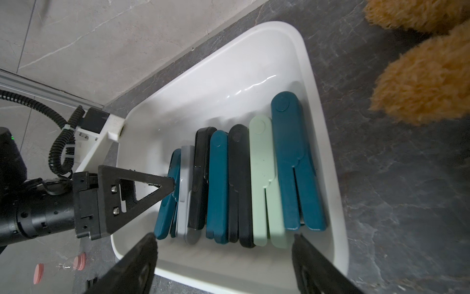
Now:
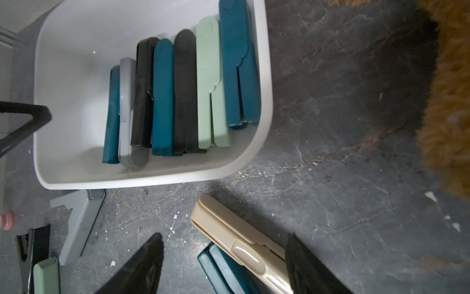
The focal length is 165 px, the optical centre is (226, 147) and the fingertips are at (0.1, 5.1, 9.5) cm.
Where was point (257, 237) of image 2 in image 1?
out of view
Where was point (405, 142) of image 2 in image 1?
out of view
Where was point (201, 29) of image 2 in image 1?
[254, 126]
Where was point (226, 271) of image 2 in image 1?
out of view
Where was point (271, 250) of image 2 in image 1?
out of view
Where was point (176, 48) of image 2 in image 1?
[230, 140]
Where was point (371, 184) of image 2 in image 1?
out of view
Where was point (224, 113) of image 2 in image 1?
[281, 211]
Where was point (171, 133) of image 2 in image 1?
[225, 221]
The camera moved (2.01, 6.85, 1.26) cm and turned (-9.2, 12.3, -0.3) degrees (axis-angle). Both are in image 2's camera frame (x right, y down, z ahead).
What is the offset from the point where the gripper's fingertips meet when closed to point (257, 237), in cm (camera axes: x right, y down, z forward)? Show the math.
Match in image 1: out of view, so can't triangulate
Depth by eye ≈ 17.0 cm
Right of the camera ≈ 3.2 cm
Down from the camera ≈ 8.7 cm
From the fingertips = (right, down, depth) − fingertips = (3.2, 8.7, 17.0) − (0.1, 5.1, 9.5) = (3.1, 3.6, 7.5) cm
Between the fingers? no
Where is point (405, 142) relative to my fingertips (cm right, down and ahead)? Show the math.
Match in image 1: out of view, so can't triangulate
Depth by eye ≈ 14.1 cm
Right of the camera ≈ 15.4 cm
Down from the camera ≈ -0.3 cm
From the fingertips = (right, down, depth) − fingertips = (15.4, -0.3, 14.1) − (0.1, 5.1, 9.5) = (15.3, -5.4, 4.6) cm
Between the fingers? no
